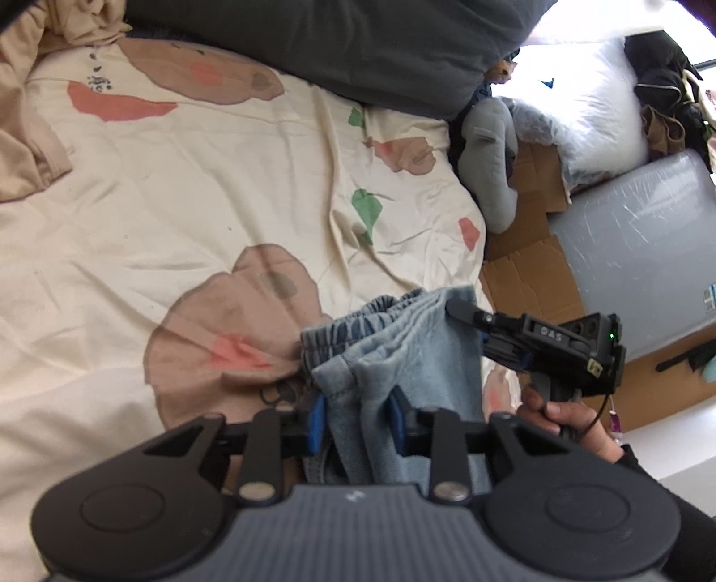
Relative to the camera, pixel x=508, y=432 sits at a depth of 0.080 meters.
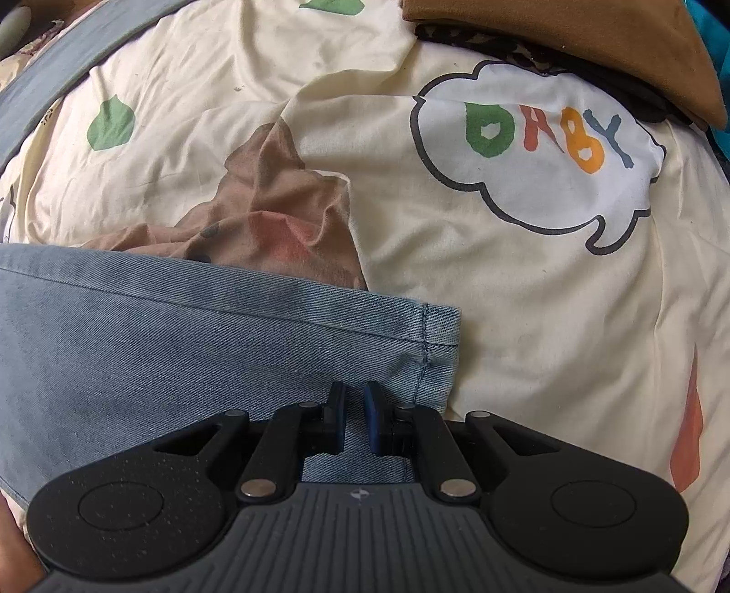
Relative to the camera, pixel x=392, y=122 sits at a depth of 0.149 meters.
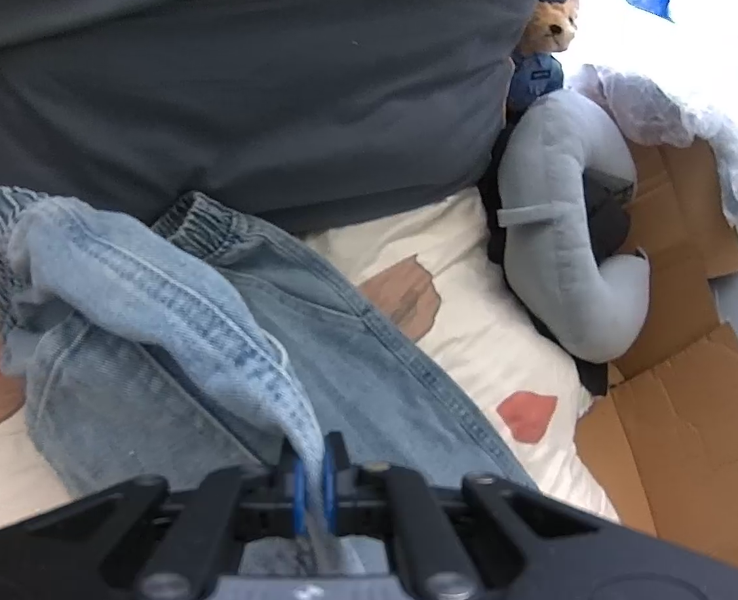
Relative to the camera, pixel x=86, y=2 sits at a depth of 0.190 meters.
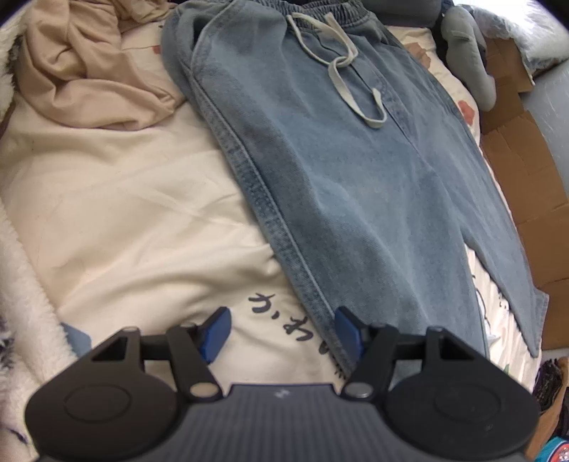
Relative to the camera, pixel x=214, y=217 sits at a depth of 0.155 meters.
